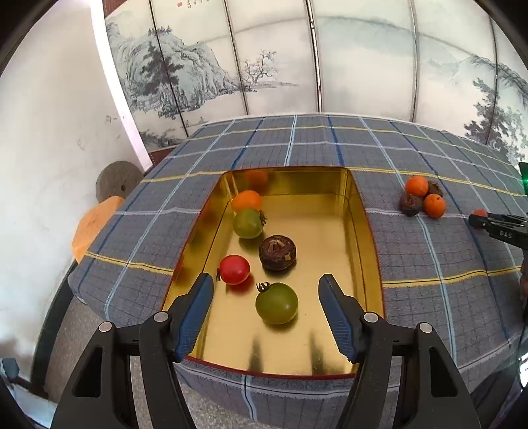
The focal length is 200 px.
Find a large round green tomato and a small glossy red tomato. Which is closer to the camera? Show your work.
Large round green tomato: at (248, 225), depth ≈ 22.7 cm
Small glossy red tomato: at (233, 270), depth ≈ 18.9 cm
Depths: 18.9 < 22.7
Closer: small glossy red tomato
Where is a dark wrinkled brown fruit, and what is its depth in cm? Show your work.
Position in the image: (277, 252)
Edges: (259, 252), (295, 252)
Size in pixels = 295 − 259 = 36 px
Real size ≈ 3.7 cm
Depth = focal length × real size ÷ size in pixels = 200 × 3.7 ÷ 36 = 20.6 cm
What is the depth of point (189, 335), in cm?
7.4
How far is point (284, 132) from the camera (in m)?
0.472
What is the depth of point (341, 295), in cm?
8.9
